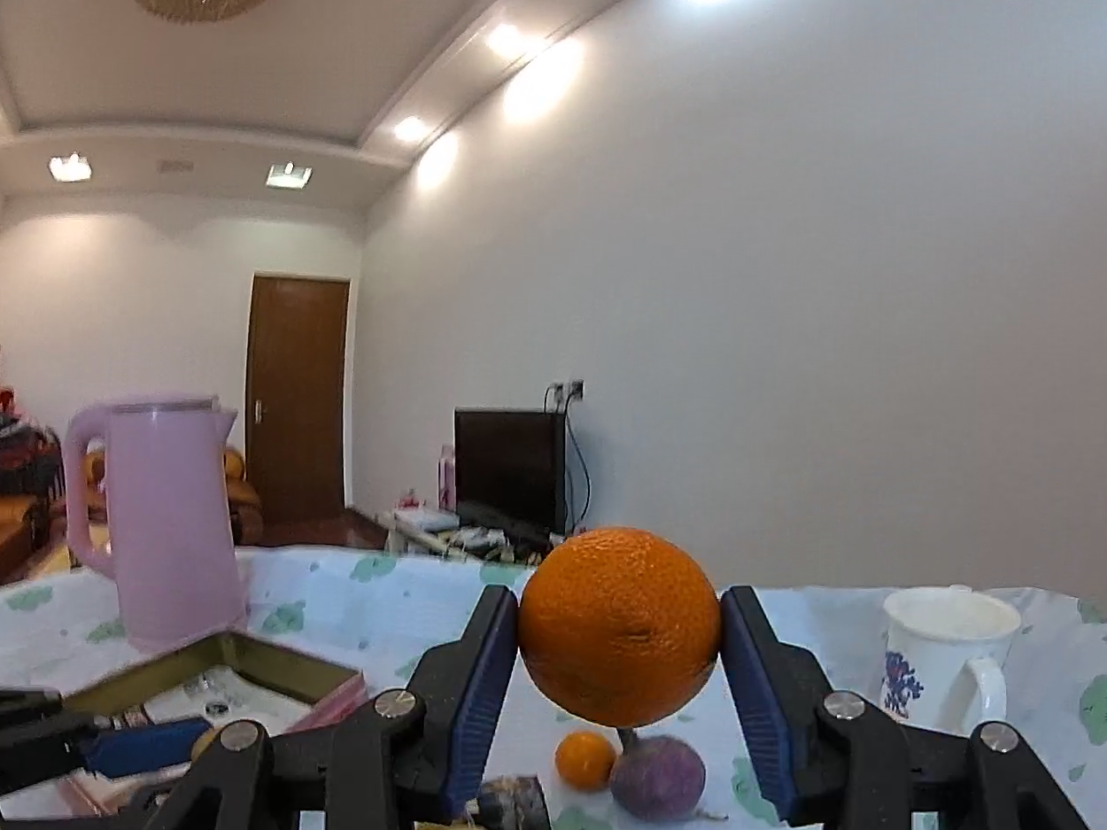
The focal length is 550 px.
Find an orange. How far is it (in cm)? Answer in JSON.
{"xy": [620, 617], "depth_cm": 10.2}
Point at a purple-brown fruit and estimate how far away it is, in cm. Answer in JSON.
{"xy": [660, 773], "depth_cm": 23.6}
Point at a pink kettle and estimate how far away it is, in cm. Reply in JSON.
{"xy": [173, 566], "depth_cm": 34.7}
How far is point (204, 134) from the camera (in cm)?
230.1
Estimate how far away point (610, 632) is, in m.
0.10
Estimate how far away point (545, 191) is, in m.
2.13
